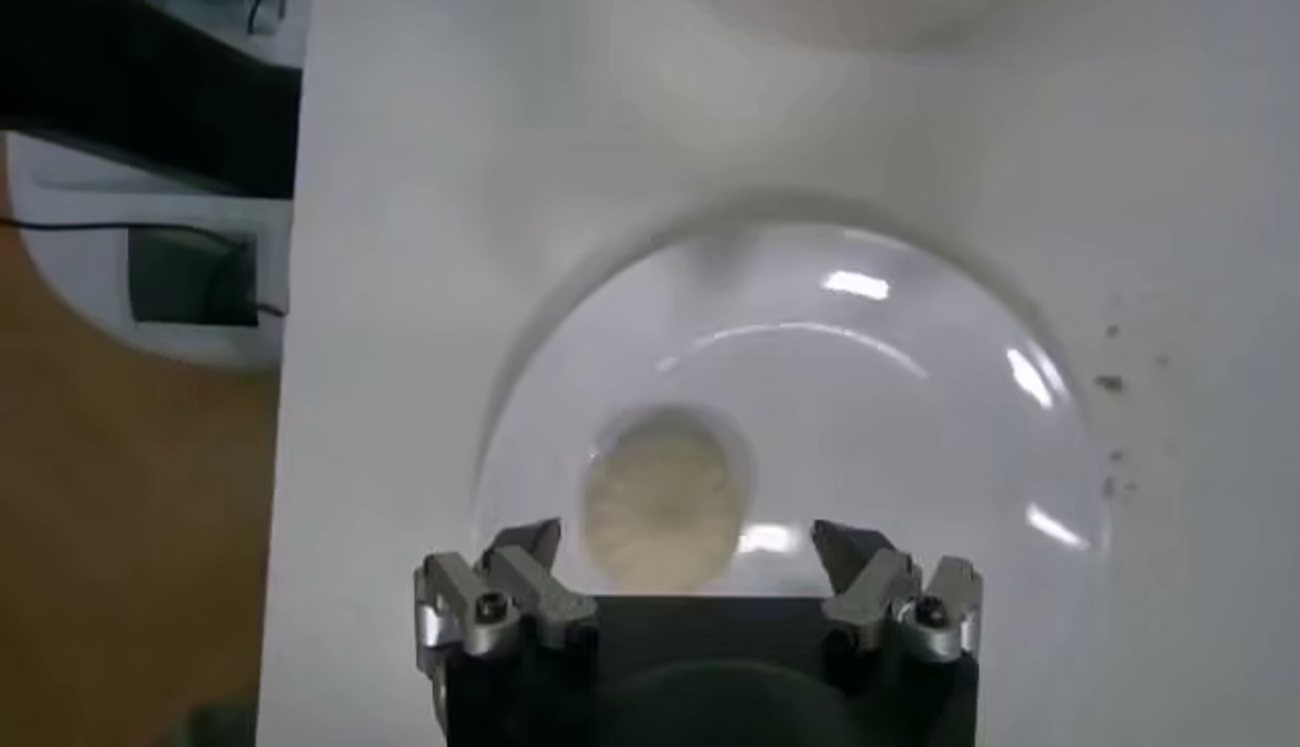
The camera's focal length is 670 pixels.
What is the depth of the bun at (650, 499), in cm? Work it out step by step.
True span ≈ 8.6 cm
Opposite edges: (581, 499), (748, 499)
Apparent span = 748 - 581 = 167 px
Depth = focal length · true span / apparent span = 670 · 8.6 / 167 = 34.5 cm
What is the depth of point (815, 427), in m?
0.347
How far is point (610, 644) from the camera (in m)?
0.148
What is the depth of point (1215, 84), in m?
0.358
